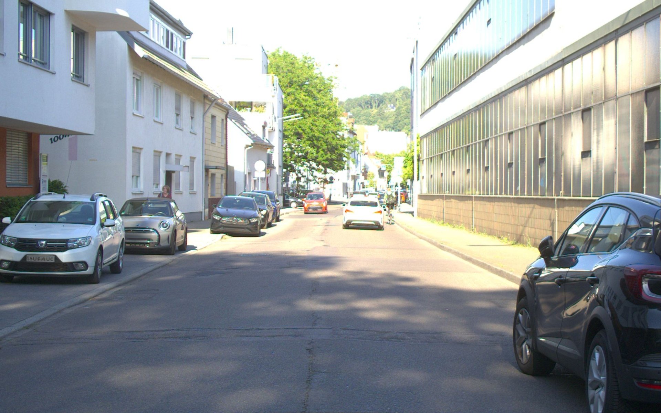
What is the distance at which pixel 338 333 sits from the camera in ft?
41.7

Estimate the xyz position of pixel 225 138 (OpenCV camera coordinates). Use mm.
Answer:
(-5411, -3358, 62065)

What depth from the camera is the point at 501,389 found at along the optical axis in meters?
9.51

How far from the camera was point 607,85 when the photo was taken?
24336mm

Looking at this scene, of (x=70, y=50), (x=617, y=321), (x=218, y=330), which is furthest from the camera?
(x=70, y=50)

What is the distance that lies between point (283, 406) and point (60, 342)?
4.74 metres

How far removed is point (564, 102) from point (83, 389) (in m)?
21.0

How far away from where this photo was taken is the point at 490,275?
75.3 ft

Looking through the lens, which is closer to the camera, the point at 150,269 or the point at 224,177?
the point at 150,269

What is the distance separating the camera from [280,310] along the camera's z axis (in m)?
15.4

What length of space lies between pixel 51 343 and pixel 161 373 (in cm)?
262

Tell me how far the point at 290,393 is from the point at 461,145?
42790 mm

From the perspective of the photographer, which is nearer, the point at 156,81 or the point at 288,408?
the point at 288,408

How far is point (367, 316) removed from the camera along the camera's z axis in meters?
14.7

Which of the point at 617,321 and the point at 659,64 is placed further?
the point at 659,64

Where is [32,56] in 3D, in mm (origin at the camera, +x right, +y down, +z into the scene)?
(-7250, -3558, 28942)

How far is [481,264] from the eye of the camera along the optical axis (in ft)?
86.3

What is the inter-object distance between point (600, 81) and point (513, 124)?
11.7 metres

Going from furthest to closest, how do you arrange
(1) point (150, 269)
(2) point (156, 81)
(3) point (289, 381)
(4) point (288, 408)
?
(2) point (156, 81) > (1) point (150, 269) > (3) point (289, 381) > (4) point (288, 408)

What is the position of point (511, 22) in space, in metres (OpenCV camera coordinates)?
(5.83, -5.69, 37.48)

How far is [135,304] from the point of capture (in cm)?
1665

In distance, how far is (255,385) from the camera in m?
9.40

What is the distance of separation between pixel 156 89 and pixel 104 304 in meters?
27.2
